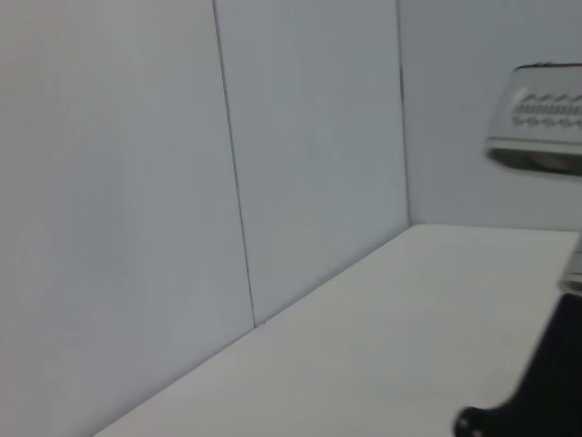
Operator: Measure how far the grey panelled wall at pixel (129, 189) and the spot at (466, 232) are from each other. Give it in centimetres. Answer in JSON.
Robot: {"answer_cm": 55.6}
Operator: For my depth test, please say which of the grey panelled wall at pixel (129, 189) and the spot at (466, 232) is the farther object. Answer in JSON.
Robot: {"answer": "spot at (466, 232)"}
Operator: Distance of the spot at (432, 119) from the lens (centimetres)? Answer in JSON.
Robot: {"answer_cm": 100.0}
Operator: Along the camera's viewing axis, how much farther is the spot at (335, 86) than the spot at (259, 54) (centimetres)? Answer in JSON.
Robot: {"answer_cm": 12.9}
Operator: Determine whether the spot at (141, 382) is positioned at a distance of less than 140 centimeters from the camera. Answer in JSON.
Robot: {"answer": true}
